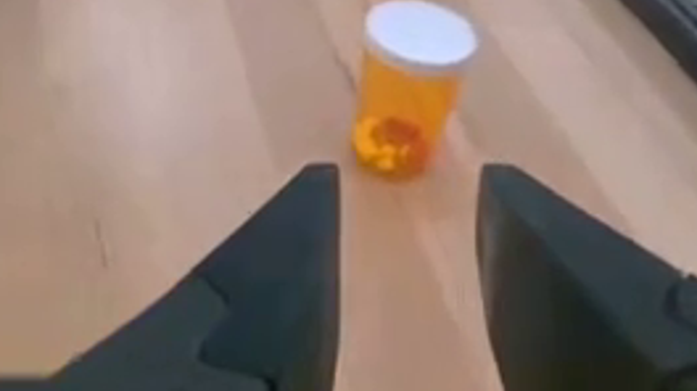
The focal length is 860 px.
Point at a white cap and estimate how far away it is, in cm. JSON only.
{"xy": [421, 38], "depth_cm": 34.2}
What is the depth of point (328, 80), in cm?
41.2
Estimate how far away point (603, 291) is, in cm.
7.1
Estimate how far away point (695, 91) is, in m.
0.45
